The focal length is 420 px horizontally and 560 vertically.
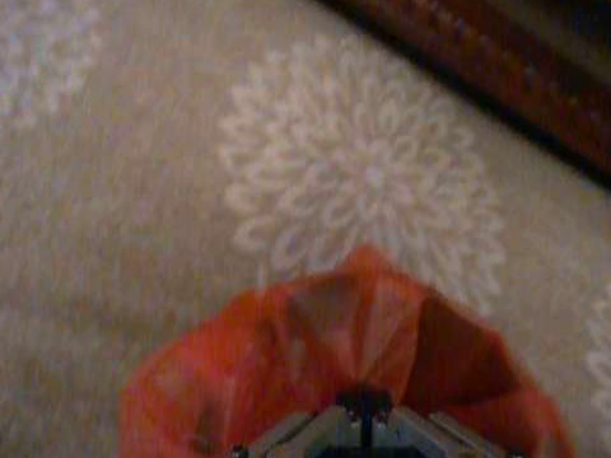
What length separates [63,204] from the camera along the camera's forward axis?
1.589ft

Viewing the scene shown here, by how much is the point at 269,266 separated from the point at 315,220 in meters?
0.085

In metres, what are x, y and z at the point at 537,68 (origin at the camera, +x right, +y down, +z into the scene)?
(0.349, -0.181, 0.601)

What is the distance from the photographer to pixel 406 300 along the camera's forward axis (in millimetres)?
210

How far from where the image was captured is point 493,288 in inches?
23.49

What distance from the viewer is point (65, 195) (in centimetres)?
49.0

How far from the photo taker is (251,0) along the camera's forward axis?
2.308ft

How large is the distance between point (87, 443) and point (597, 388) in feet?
2.174

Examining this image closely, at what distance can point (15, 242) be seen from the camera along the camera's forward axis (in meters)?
0.455

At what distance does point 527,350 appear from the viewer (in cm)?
56.5

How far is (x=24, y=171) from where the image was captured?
488mm

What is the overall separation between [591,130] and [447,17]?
26.7cm

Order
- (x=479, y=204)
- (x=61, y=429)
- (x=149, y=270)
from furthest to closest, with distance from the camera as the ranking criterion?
(x=479, y=204) → (x=149, y=270) → (x=61, y=429)

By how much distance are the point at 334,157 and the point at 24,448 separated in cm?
43.8

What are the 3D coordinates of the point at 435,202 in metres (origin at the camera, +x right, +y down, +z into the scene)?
(0.205, -0.031, 0.635)

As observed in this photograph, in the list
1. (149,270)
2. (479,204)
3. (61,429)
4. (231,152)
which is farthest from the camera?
(479,204)

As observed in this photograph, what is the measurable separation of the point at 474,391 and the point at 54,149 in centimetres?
49.9

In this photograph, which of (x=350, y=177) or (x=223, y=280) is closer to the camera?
(x=223, y=280)

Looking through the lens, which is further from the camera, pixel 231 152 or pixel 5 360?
pixel 231 152

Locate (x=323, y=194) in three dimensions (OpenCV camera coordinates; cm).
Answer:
(2.7, -3.6, 58.2)

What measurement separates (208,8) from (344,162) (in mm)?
279

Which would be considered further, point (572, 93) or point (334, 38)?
point (334, 38)

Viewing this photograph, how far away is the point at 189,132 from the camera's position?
1.856ft
